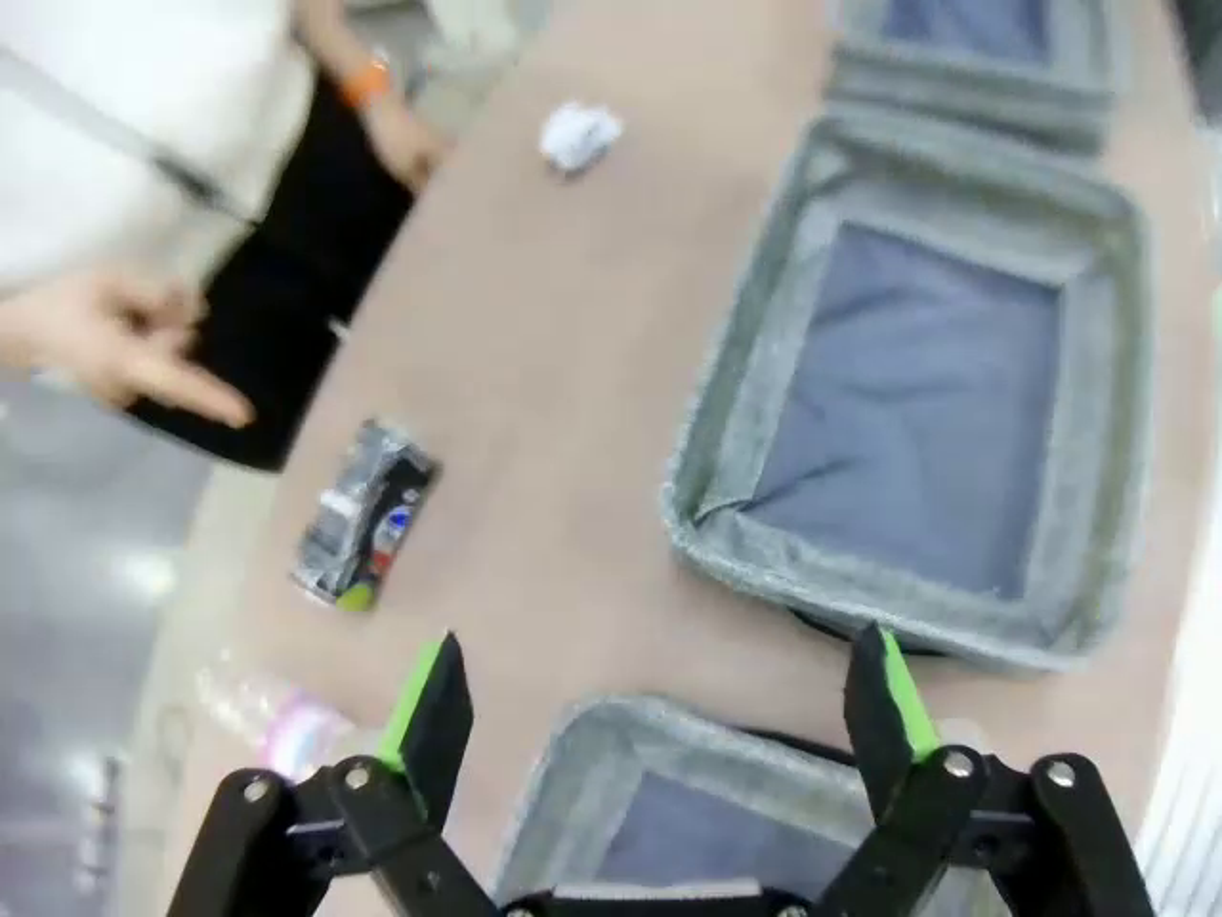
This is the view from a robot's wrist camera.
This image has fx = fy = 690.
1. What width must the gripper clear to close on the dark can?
Approx. 5.8 cm
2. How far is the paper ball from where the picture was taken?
Approx. 46.3 cm
